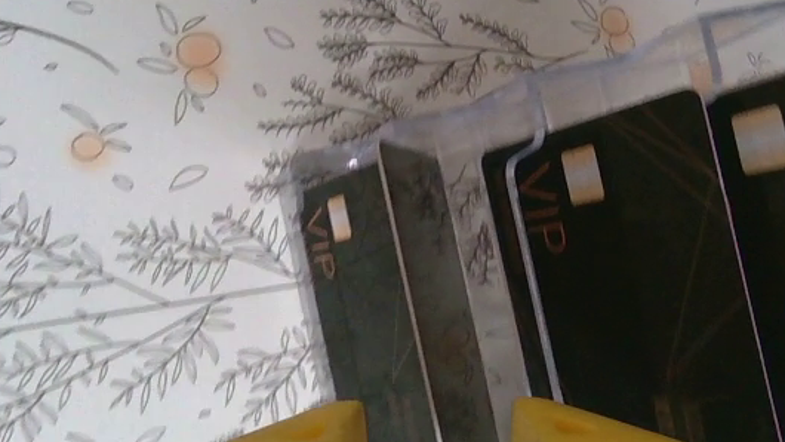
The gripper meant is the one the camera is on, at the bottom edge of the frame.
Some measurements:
1. Hey, is the cards @ [621, 281] within 60 mm of your fingertips right now? Format: JSON
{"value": true}
